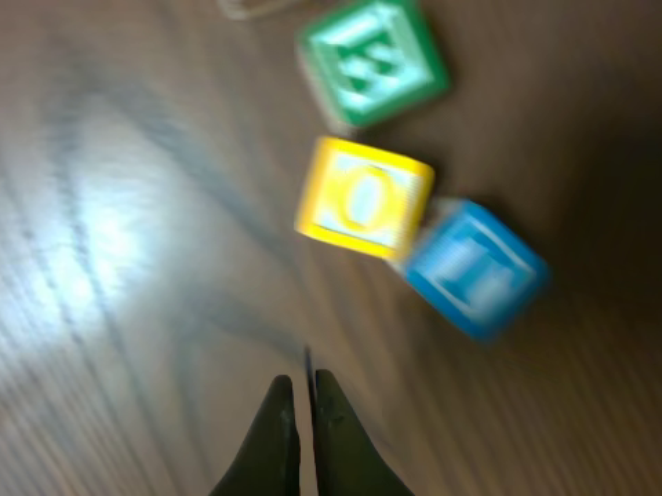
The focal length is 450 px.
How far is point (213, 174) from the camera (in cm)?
16.0
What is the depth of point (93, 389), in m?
0.17
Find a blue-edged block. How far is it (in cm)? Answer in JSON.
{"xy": [473, 270], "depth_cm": 13.0}
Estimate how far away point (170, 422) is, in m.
0.17
